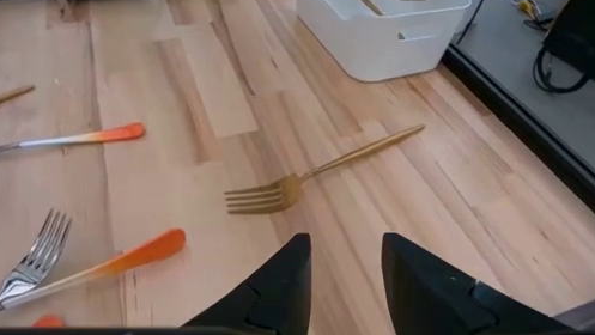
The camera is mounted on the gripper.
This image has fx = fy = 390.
Tell me how far into the scene the point at 287,13 sits, measured from the camera.
A. 85.8 cm
B. 32.3 cm
C. 52.6 cm
C. 52.6 cm

Give the depth of the point at 301,116 relative to the camera.
A. 58.5 cm
B. 38.7 cm
B. 38.7 cm

Estimate the distance between the camera and the point at 466,38.
A. 219.7 cm
B. 118.5 cm
C. 407.3 cm
A. 219.7 cm

How far is the point at 321,139 from me, looking through this camera?
A. 77.9 cm
B. 165.4 cm
C. 36.7 cm
D. 17.3 cm
C. 36.7 cm

62 cm: is the point at 54,229 farther than that from the camera?
A. Yes
B. No
B. No

What's the camera's distance to the point at 265,53?
A. 71.0 cm
B. 45.8 cm
C. 19.0 cm
D. 29.5 cm
B. 45.8 cm

What's the camera depth reading for the point at 77,56?
A. 42.4 cm
B. 23.3 cm
A. 42.4 cm

